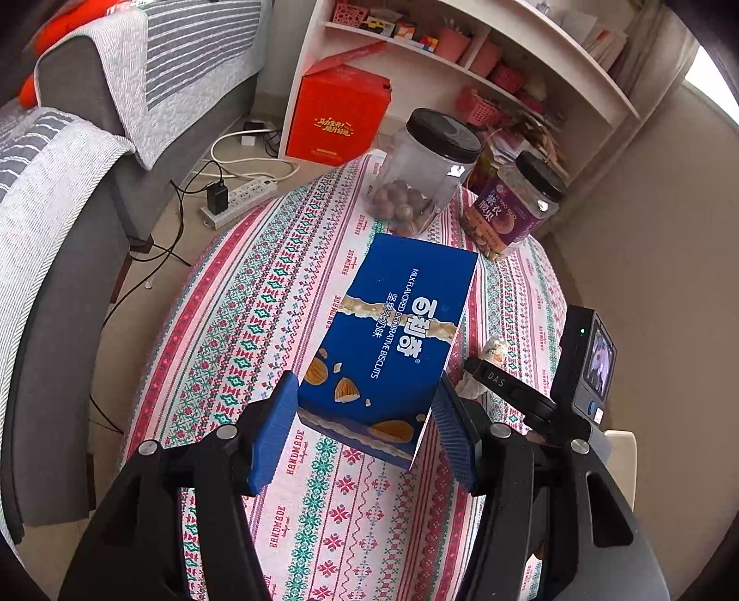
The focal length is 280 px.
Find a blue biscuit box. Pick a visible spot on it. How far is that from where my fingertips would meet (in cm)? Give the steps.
Where the fingertips would meet: pixel (362, 379), depth ~ 13.1 cm
Blue biscuit box: pixel (370, 380), depth ~ 11.1 cm
Ahead = object depth - fingertip depth = 11.1 - 13.1 = -2.0 cm
Right of the fingertips ~ 0.3 cm
Down from the fingertips ~ -0.5 cm
Total distance = sqrt(ahead**2 + right**2 + down**2) = sqrt((-2.0)**2 + 0.3**2 + (-0.5)**2) = 2.1 cm
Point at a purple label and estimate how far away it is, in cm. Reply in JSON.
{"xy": [499, 205], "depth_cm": 36.6}
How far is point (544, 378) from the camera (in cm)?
34.2
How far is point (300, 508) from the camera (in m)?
0.19
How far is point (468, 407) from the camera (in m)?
0.09
